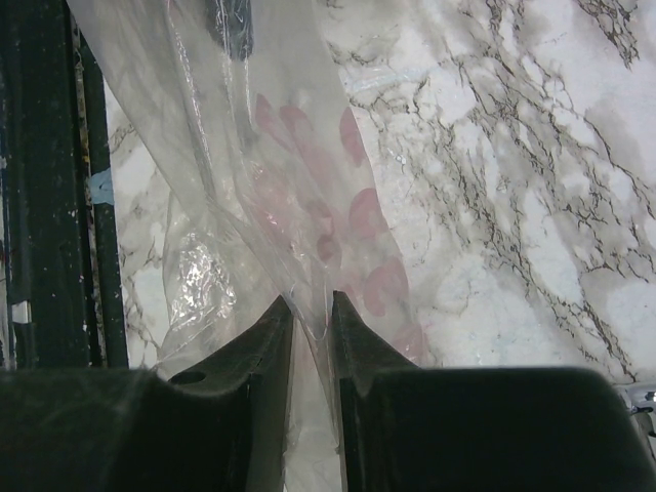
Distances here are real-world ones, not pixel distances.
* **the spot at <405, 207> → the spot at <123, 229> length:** 207 mm
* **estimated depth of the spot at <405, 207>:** 271 mm
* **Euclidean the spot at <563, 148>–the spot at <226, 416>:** 284 mm
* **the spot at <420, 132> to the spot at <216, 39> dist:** 168 mm
